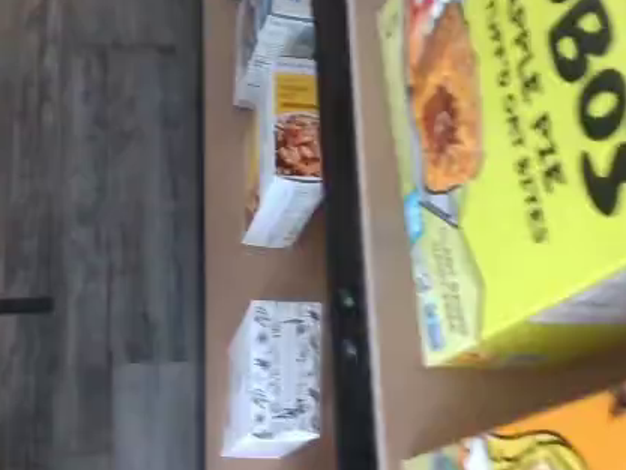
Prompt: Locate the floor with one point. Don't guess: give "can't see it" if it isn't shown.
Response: (65, 147)

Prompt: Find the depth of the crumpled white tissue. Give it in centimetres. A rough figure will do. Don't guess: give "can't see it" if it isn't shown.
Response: can't see it

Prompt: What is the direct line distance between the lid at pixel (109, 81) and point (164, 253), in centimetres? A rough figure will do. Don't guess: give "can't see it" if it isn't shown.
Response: can't see it

